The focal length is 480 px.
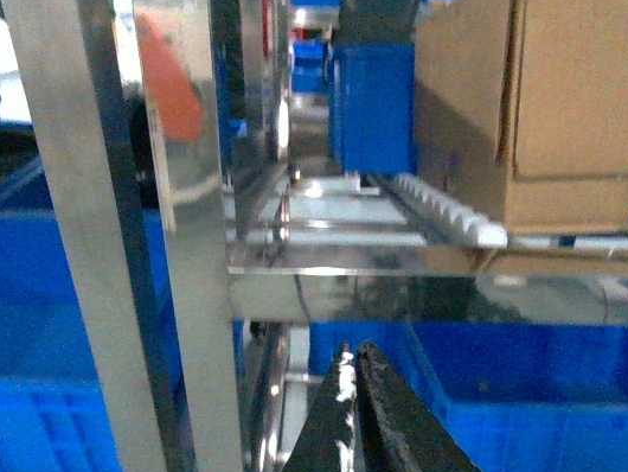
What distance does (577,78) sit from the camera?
1.080 feet

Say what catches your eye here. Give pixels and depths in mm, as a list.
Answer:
- box [568,88]: 331 mm
- vertical steel post [123,241]: 284 mm

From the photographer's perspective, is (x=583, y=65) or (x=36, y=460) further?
(x=36, y=460)

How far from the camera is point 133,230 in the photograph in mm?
294

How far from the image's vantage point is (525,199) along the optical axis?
35.9cm

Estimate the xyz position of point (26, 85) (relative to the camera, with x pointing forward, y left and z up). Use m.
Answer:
(0.245, 0.148, 0.077)

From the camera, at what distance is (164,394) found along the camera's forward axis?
1.141 feet

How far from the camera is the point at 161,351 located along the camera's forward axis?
349mm

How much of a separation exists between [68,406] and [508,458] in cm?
46.8

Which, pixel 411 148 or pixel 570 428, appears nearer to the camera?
pixel 570 428

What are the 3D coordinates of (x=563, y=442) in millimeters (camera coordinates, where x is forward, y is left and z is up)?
(524, -279, -232)

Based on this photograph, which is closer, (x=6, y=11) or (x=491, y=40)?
(x=6, y=11)

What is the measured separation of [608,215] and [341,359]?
1.150 feet

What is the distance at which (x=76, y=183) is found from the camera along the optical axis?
0.879 ft

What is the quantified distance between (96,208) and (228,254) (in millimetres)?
80

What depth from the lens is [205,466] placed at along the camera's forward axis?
357 mm

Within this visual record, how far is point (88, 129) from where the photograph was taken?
0.837ft

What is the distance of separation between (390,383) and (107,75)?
0.24m
